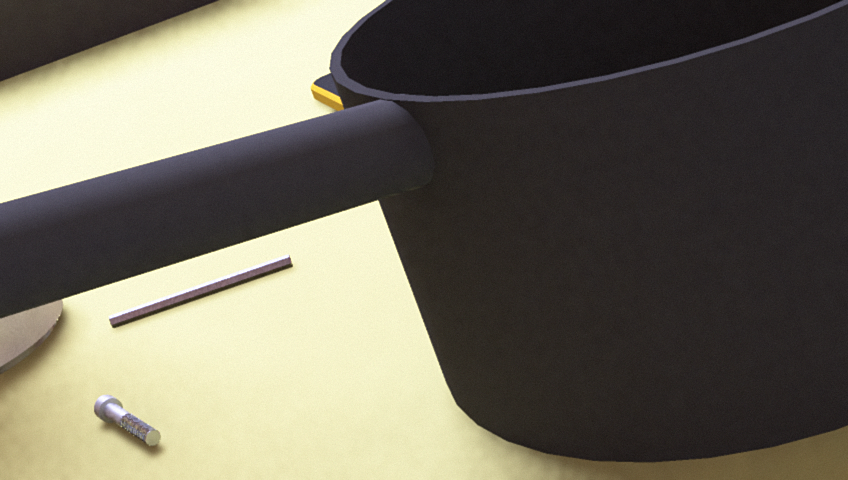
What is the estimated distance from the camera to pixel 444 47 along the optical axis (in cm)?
45.5

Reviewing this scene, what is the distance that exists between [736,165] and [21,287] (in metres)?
0.147

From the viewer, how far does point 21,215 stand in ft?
0.983

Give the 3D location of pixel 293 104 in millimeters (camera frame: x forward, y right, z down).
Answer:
(730, -62, -64)

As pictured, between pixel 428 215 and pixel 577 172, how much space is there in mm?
47

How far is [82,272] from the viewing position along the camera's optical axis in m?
0.304

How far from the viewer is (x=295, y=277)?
1.738 ft

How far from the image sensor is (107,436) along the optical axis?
0.459m

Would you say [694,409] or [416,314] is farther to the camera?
[416,314]

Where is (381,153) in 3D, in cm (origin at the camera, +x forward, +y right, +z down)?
(33.9, -0.9, -1.9)

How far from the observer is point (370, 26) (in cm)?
42.7

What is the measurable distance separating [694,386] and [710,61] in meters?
0.077

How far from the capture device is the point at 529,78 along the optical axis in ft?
1.556

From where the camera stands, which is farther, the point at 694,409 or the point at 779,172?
the point at 694,409

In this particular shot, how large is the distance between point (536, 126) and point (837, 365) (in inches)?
3.43

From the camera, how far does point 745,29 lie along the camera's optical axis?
1.549ft

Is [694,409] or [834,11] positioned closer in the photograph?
[834,11]
